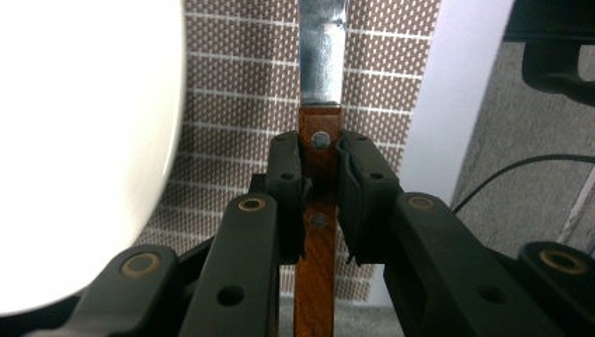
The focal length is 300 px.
Prompt: Distance of the point at <455, 121> relative to the knife at <320, 132> in centimetres? Use a full sentence.
Response: From the knife at <320, 132> to the point at <455, 121> it is 5.9 centimeters.

Prompt: ok so the knife at <320, 132> and the point at <455, 121>, which one is further away from the camera in this shot
Use a full sentence.
Response: Of the knife at <320, 132> and the point at <455, 121>, the one sitting further away is the point at <455, 121>.

Prompt: Give me the range from the camera to the point at <111, 141>. I need it in centimetres. Use a full sentence.
Response: The camera sees the point at <111, 141> at a depth of 11.4 centimeters.

Prompt: between the point at <299, 236> and the point at <410, 80> which is further from camera
Use a full sentence.
Response: Measured from the camera, the farther of the point at <299, 236> and the point at <410, 80> is the point at <410, 80>.

Prompt: How far does the point at <279, 139> lie from the point of view of this shot in centimetres? Use a full sentence.
Response: The point at <279, 139> appears at a camera distance of 9.9 centimeters.

Prompt: depth from camera for the point at <301, 285>
I need it in centimetres. Use a full sentence.
Response: From where the picture was taken, the point at <301, 285> is about 11.1 centimeters away.

Prompt: Tell me how far it is between the point at <299, 236> and the point at <111, 141>. I need it in centimetres. Use a full sentence.
Response: Measured in 3D, the distance from the point at <299, 236> to the point at <111, 141> is 8.3 centimeters.

Prompt: Does the point at <347, 134> fall at a range of less than 20 centimeters from the camera?
Response: yes

